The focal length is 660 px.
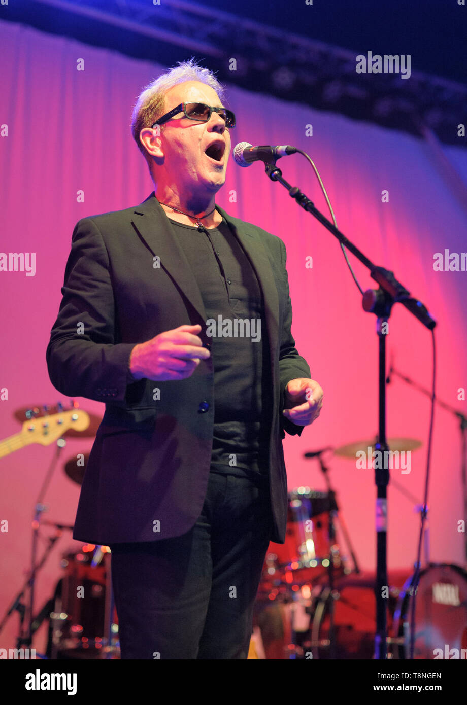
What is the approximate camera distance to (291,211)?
5164 millimetres

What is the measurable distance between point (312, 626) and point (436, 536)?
162 cm

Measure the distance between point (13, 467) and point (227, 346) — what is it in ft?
10.6

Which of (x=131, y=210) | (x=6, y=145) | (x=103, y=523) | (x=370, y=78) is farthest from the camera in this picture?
(x=370, y=78)

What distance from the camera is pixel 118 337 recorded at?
171 cm

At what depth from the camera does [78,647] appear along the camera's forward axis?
13.7ft

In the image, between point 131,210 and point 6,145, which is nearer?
point 131,210

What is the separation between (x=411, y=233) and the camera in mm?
5555

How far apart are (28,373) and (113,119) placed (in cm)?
190

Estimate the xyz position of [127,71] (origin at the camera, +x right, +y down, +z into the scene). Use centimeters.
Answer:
(-77, -203, 479)

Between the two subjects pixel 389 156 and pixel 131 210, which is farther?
pixel 389 156

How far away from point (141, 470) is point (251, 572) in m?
0.39

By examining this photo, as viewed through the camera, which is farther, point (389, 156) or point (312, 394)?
point (389, 156)

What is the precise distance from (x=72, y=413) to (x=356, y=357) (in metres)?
2.39

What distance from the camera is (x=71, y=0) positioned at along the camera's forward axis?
15.3 ft

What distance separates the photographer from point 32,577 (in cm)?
394

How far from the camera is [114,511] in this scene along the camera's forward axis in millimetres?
1544

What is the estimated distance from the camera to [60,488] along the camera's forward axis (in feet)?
15.0

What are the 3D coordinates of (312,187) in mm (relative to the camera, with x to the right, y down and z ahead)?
(628, -1314, 5277)

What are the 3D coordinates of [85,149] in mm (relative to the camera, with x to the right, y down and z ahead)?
(-1042, -1423, 4656)

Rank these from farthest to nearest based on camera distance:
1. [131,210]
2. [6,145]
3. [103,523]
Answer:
[6,145] → [131,210] → [103,523]

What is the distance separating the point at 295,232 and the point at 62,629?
3274 millimetres

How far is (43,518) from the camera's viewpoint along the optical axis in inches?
178
